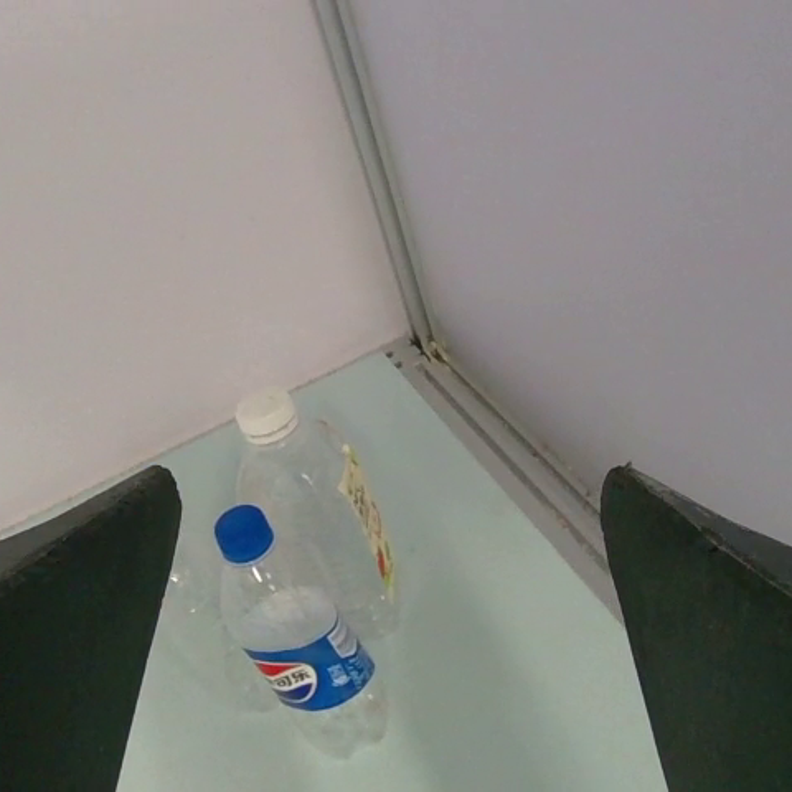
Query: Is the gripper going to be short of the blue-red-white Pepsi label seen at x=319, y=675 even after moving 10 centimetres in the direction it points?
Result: No
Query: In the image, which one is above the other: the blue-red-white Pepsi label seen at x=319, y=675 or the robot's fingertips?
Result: The robot's fingertips
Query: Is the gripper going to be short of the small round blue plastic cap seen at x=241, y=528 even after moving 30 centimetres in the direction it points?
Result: No
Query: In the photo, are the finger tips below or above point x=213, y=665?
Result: Above
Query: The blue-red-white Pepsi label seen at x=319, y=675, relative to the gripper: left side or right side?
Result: Left
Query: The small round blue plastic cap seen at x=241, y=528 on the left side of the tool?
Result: Yes
